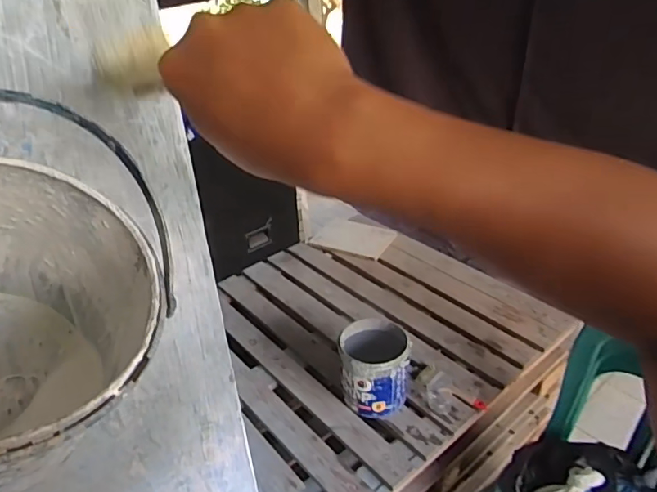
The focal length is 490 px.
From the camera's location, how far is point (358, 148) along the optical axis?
23.7cm

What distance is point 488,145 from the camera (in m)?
0.252

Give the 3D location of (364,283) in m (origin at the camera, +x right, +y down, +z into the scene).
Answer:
(0.129, 0.136, 1.794)

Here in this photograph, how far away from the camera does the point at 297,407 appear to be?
136.7cm

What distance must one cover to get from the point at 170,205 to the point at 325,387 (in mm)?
1025

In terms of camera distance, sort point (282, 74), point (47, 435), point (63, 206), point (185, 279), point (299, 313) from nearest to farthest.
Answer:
1. point (47, 435)
2. point (282, 74)
3. point (63, 206)
4. point (185, 279)
5. point (299, 313)

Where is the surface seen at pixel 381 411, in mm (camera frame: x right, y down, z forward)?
(137, 432, 1287)

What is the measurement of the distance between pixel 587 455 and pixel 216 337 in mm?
974

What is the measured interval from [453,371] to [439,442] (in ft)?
0.791

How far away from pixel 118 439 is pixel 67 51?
1.333ft

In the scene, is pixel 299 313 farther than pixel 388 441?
Yes

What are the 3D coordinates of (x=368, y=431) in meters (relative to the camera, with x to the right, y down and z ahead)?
(0.101, 0.475, 1.258)

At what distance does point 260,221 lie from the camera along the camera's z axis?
187.7 centimetres

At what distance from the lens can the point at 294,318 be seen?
5.381 ft

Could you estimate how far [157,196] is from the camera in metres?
0.452

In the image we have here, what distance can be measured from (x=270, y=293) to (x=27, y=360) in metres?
1.451

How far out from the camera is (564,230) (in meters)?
0.257

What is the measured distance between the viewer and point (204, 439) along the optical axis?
24.59 inches

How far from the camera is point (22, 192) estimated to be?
274 millimetres

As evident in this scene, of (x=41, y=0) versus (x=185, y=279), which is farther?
(x=185, y=279)

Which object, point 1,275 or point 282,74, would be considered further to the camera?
point 1,275

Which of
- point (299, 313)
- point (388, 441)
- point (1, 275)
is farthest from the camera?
point (299, 313)

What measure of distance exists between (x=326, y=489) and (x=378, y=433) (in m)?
0.201
